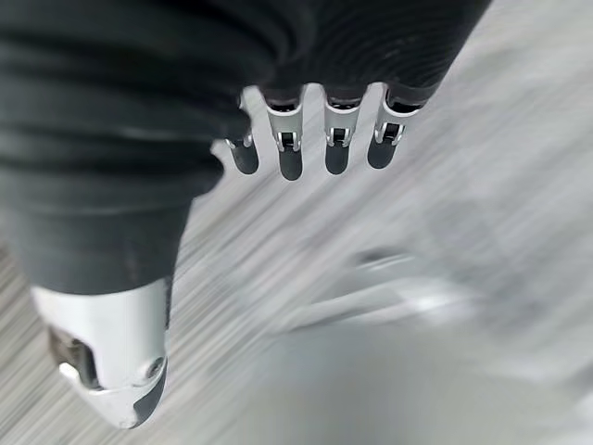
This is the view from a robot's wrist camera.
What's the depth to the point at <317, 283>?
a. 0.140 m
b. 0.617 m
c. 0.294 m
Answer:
b
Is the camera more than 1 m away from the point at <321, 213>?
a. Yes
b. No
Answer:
b
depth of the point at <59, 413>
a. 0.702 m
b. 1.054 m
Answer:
a
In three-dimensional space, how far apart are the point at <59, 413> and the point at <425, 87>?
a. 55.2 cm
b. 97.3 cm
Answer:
b
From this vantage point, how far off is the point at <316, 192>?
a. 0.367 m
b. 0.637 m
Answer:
b
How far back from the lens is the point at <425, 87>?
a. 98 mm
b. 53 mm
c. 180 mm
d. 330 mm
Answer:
a
